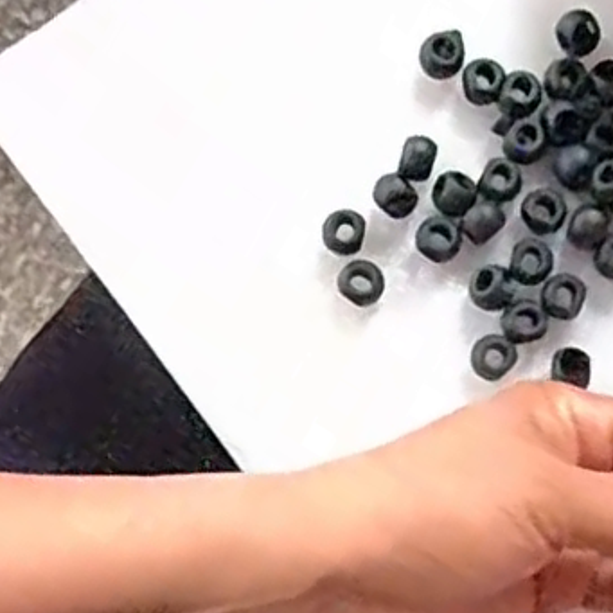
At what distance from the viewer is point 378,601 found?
267mm

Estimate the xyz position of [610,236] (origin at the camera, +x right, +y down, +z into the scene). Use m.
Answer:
(0.104, -0.024, 0.340)

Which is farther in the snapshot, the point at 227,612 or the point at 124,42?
the point at 124,42

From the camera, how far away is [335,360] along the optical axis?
350 millimetres

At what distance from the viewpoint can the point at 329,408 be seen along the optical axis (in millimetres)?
347

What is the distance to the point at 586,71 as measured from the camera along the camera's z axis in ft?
1.16

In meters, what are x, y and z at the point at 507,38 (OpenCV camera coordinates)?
(0.072, -0.095, 0.361)

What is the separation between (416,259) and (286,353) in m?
0.06

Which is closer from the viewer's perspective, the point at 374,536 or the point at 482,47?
the point at 374,536

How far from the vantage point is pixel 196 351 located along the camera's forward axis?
0.35 meters

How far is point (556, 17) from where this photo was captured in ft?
1.19

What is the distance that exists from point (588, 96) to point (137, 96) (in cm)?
15.7

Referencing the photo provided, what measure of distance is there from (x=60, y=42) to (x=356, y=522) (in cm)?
19.8

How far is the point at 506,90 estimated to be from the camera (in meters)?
0.35

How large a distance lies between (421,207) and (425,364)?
0.182 ft

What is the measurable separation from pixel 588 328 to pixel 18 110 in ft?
0.69

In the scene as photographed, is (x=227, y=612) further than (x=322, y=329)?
No

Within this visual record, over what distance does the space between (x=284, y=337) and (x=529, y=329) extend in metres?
0.09

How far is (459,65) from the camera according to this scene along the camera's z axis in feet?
1.18

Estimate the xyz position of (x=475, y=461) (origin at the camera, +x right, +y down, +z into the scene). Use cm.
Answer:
(4.6, 4.2, 26.5)

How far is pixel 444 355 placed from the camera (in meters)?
0.35
